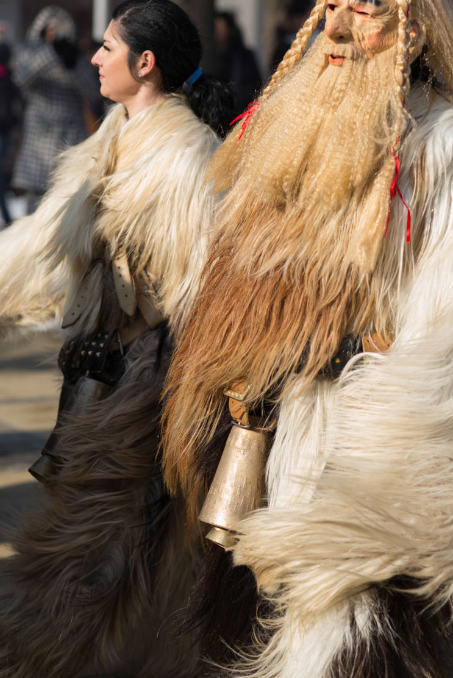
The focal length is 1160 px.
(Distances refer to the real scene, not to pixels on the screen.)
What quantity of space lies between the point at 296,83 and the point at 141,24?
85cm

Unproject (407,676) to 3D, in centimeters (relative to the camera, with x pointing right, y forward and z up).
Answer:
(34, 218, -64)

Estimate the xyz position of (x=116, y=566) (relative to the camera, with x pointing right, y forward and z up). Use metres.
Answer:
(-0.28, 2.95, -0.58)

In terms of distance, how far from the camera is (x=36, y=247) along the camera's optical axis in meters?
3.10

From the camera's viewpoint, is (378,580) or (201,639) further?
(201,639)

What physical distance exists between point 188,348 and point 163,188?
591 millimetres

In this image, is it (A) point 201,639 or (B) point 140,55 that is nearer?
(A) point 201,639

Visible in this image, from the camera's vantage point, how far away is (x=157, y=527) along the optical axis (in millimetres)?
2999

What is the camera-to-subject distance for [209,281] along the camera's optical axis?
2.48 metres

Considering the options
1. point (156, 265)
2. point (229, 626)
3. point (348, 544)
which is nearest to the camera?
point (348, 544)

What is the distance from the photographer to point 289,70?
2459mm

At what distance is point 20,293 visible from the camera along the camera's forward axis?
125 inches

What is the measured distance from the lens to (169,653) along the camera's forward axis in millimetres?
3193

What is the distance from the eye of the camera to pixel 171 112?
3.02m

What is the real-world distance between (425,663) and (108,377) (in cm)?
121

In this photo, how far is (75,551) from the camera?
2925 millimetres

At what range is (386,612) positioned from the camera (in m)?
2.16

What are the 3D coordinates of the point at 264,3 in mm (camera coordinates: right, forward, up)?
(498, 14961, 4343)

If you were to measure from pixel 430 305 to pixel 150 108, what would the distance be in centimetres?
118

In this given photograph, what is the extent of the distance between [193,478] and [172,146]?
2.92 feet

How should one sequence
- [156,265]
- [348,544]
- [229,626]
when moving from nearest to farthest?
[348,544] → [229,626] → [156,265]

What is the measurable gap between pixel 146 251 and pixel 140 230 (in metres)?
0.06

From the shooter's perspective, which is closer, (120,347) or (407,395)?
(407,395)
